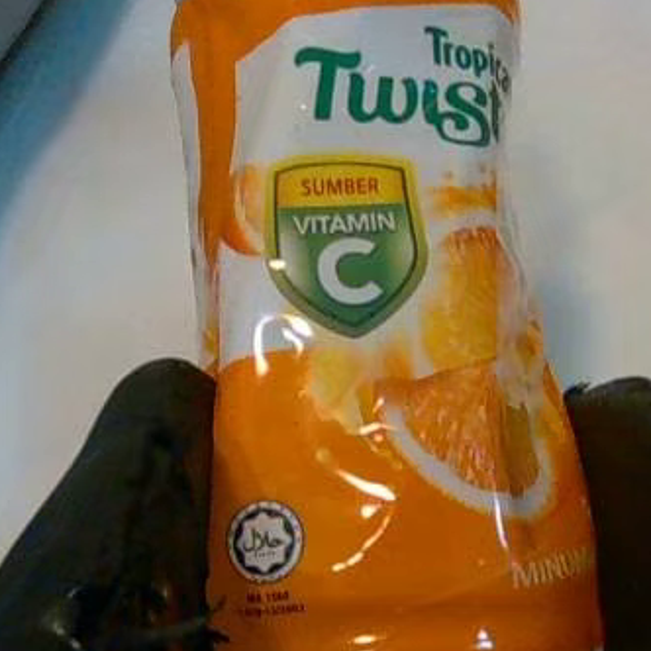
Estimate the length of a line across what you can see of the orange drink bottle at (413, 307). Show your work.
Physical size: about 4.0 cm
Edge pixels: (199, 318), (530, 302)
Apparent size = sqrt((530 - 199)^2 + (318 - 302)^2) = 331 px
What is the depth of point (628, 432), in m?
0.08
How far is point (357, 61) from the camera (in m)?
0.10
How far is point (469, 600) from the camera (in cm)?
7.5
